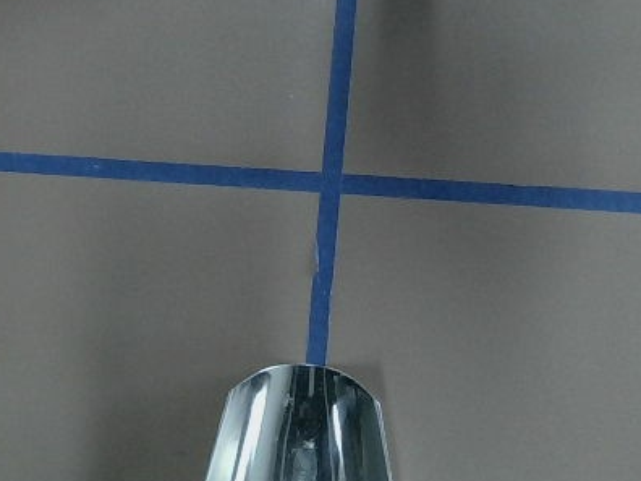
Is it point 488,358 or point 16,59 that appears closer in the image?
point 488,358

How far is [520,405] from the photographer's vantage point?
14.07 inches

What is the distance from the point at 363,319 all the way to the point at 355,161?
0.078m

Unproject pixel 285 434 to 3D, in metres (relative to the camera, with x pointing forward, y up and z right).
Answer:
(0.344, -0.090, -0.016)

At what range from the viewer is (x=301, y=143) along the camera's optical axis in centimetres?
37.3

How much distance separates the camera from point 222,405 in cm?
36.5

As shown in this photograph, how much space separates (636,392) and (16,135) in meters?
0.331

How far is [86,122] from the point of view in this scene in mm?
380

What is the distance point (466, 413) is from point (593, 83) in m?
0.170

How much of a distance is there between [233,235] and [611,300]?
184 millimetres

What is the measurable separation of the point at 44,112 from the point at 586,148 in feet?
0.884

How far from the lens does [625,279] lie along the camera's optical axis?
36.0 centimetres

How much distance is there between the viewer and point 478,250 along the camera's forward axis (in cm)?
36.4

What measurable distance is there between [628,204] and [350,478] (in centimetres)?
18.5

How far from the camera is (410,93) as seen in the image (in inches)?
14.67

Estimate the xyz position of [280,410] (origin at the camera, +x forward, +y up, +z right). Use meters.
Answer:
(0.347, -0.080, -0.019)

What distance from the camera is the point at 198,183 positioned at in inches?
14.72

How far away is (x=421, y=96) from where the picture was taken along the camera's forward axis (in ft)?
1.221

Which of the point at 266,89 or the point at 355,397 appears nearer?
the point at 355,397

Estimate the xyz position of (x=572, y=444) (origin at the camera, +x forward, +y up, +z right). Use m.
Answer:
(0.355, -0.097, 0.119)
